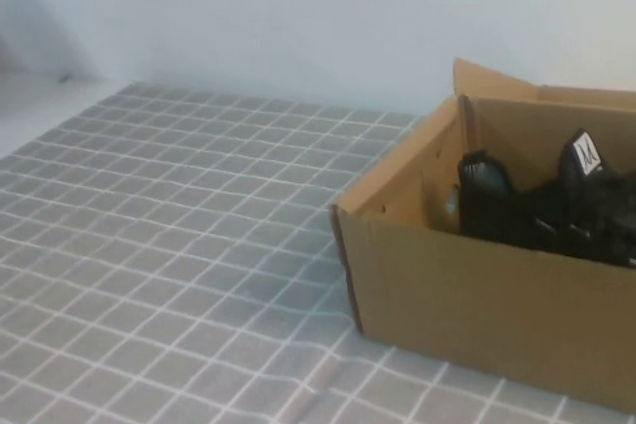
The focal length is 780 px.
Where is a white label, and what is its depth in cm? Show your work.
Position in the image: (585, 147)
Opposite edges: (579, 137), (593, 169)
Apparent size = sqrt((593 - 579)^2 + (169 - 137)^2) = 35 px
Real size: about 2.9 cm
Depth = focal length * real size / apparent size = 780 * 2.9 / 35 = 64.6 cm
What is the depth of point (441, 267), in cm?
55.8
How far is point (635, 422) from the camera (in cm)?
53.9
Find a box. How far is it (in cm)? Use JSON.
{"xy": [567, 325], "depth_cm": 52.5}
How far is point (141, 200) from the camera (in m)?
0.917
